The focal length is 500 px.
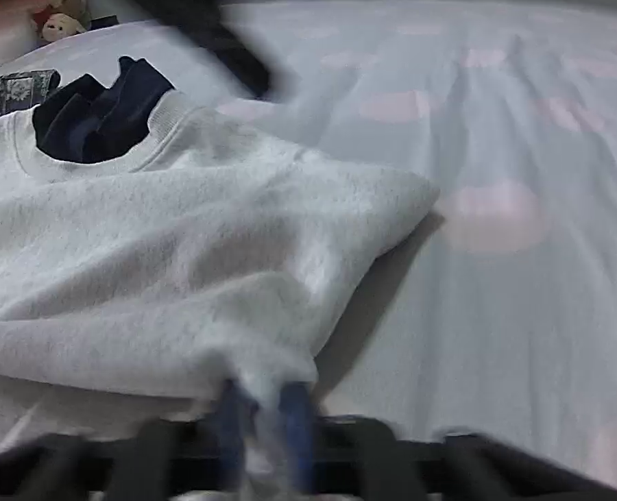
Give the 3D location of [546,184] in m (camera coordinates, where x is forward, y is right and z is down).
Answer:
(0.310, 0.156, -0.044)

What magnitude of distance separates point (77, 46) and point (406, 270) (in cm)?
102.3

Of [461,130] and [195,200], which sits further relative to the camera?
[461,130]

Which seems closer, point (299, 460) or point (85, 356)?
point (299, 460)

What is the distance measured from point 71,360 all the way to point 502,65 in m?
0.52

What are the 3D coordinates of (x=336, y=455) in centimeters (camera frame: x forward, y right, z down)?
(8.5, 0.5, 3.6)

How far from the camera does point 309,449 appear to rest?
0.287 feet

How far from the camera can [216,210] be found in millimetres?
247

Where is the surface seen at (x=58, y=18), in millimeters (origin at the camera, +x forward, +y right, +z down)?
(1876, -1062, -1028)

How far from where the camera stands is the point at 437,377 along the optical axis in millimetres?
199

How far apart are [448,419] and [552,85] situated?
0.41 m

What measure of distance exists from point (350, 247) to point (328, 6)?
2.784 feet

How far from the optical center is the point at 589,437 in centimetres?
16.4

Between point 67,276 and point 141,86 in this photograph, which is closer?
point 67,276

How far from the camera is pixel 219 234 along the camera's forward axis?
0.772 ft

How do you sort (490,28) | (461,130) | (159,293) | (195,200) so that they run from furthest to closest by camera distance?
(490,28), (461,130), (195,200), (159,293)

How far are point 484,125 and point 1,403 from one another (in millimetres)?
381

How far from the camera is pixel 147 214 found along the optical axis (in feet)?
0.89

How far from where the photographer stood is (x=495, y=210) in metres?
0.29

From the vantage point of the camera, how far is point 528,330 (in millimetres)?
213

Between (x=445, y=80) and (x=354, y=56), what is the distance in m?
0.15

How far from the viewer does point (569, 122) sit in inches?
15.11

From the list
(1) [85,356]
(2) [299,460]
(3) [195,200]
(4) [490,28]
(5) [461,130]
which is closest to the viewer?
(2) [299,460]
